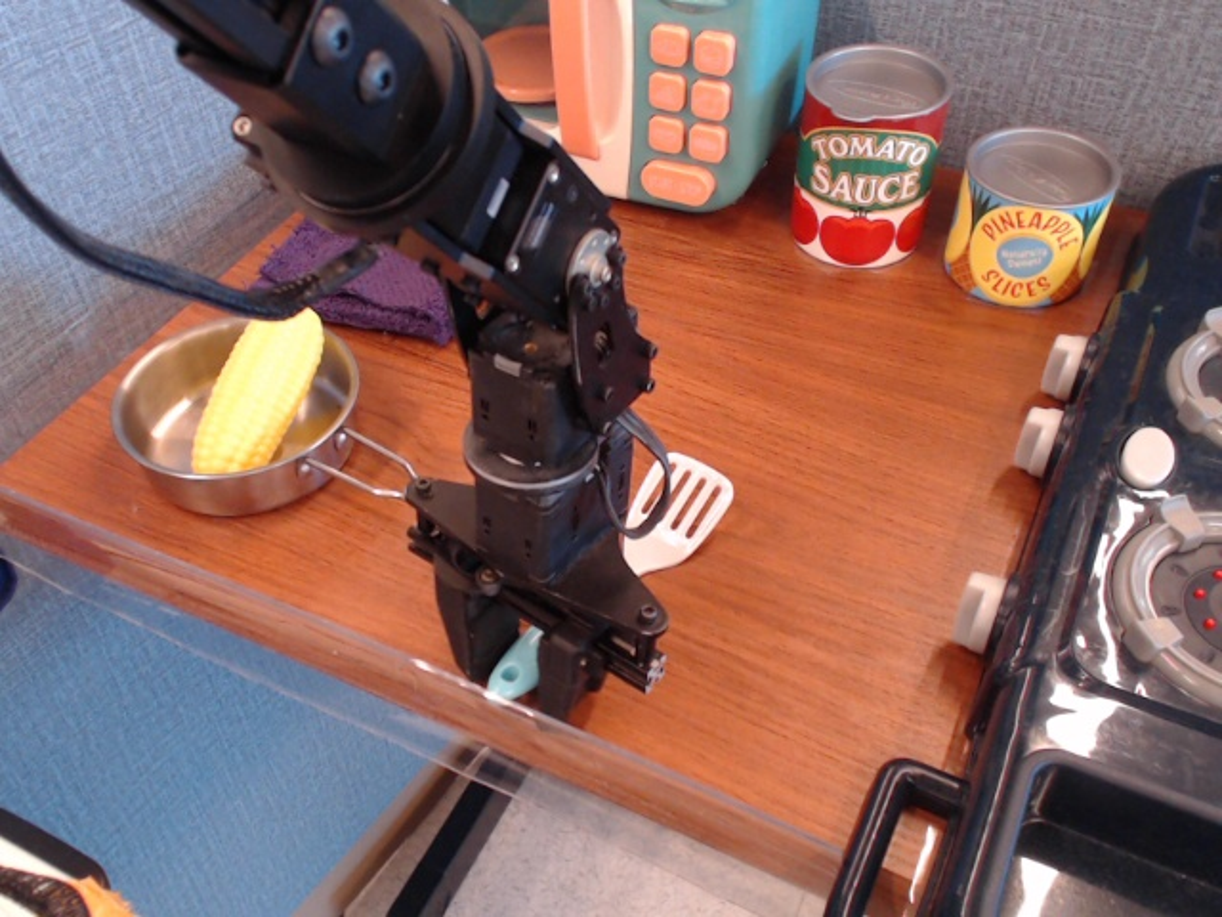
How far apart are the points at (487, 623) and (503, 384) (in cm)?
11.7
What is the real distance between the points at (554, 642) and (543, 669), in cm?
1.6
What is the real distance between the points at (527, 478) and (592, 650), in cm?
6.9
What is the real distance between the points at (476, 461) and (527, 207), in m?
0.096
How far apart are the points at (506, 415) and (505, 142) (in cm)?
9.3
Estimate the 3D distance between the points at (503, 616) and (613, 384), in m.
0.124
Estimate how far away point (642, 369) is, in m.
0.333
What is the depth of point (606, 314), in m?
0.299
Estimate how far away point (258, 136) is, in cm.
23.5
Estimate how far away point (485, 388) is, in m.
0.321
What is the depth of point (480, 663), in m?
0.411
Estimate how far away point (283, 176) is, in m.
0.223
